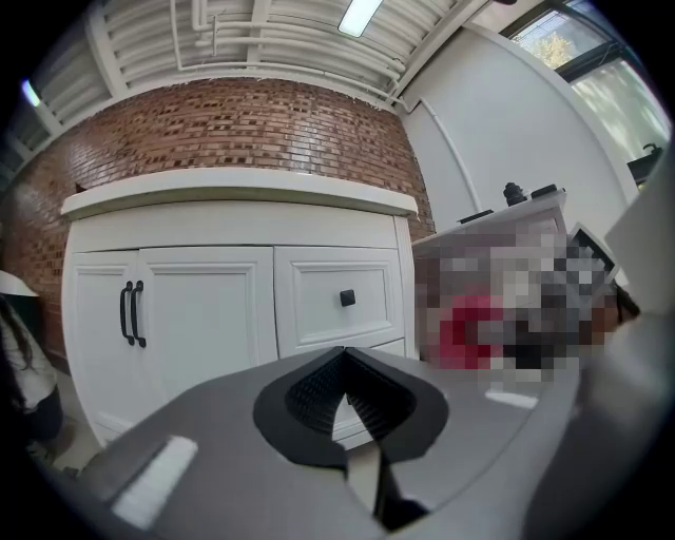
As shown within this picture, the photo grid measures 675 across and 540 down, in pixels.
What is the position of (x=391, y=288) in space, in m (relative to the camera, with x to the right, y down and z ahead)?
(0.127, 0.047, 0.367)

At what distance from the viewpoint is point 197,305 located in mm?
227

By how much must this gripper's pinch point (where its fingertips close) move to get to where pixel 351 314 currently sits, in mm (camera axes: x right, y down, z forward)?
(20, 44, 218)

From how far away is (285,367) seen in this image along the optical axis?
0.243 feet

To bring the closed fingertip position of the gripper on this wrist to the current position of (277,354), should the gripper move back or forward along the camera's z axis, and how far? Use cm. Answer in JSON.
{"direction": "forward", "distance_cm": 15.4}

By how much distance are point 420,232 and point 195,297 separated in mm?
1269

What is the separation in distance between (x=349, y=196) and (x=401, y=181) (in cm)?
105.3

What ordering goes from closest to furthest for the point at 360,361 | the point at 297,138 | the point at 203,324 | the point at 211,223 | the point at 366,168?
the point at 360,361
the point at 203,324
the point at 211,223
the point at 297,138
the point at 366,168

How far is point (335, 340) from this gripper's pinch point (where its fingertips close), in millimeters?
217

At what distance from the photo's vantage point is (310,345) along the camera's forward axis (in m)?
0.287

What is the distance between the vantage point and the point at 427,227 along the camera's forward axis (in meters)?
1.134

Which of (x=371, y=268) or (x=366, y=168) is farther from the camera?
(x=366, y=168)

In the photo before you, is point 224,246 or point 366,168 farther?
point 366,168

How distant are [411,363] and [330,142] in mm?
1266

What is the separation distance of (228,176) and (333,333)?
0.367 meters

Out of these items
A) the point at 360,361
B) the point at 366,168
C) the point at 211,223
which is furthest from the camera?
the point at 366,168

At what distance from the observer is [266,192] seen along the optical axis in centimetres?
27.1

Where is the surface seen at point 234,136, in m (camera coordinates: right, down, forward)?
(-0.648, -0.829, 0.716)

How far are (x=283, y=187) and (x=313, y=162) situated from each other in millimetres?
781

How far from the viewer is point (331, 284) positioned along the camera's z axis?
1.053 feet

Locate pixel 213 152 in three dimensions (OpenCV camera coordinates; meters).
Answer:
(-0.734, -0.688, 0.665)

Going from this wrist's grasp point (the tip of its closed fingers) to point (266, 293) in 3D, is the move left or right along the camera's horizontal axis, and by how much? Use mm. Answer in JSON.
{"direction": "left", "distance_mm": 139}

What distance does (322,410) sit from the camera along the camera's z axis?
7.5 cm

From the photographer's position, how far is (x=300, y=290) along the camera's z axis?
0.297 meters

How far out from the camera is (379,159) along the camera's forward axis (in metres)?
1.060

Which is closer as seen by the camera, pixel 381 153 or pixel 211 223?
pixel 211 223

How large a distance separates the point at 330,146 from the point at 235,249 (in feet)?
3.451
